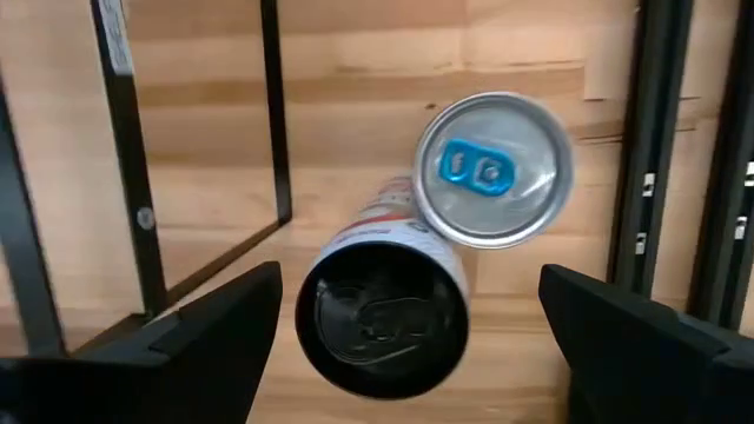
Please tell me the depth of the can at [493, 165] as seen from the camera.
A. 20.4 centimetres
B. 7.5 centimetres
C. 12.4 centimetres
C.

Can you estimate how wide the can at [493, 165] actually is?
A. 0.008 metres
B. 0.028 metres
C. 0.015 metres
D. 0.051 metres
D.

